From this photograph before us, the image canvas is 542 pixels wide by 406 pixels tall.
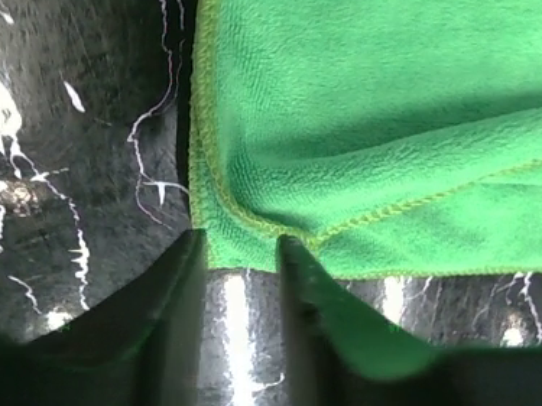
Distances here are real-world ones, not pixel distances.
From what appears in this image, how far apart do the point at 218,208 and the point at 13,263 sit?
0.238ft

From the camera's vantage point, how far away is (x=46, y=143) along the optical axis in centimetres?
16.4

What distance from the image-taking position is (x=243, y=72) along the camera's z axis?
162mm

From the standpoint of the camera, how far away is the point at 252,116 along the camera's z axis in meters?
0.169

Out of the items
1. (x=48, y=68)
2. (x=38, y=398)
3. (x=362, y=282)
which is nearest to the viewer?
(x=38, y=398)

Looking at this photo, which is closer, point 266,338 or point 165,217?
point 165,217

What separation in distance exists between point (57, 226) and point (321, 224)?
0.086m

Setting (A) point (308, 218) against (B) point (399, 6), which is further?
(A) point (308, 218)

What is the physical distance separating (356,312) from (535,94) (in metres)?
0.132

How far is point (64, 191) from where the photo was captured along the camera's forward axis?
0.572 ft

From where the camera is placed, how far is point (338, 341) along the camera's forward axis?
0.078m

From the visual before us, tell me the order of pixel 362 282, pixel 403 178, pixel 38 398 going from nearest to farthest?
pixel 38 398
pixel 403 178
pixel 362 282

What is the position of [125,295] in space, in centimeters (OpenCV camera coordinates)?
(-2.5, 1.6, 9.7)

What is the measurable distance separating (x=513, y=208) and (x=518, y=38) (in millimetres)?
69

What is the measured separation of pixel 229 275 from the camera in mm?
210

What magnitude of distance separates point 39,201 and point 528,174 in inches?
6.39

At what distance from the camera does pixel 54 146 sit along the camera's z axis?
165mm

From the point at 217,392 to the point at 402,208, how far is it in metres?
0.115

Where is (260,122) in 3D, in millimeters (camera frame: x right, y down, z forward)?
(-3, -25, 171)

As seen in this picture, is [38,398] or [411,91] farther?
[411,91]

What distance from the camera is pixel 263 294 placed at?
0.219 meters

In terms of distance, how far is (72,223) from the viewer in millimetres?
181

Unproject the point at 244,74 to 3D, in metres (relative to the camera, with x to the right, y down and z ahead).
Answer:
(-0.008, -0.037, 0.162)
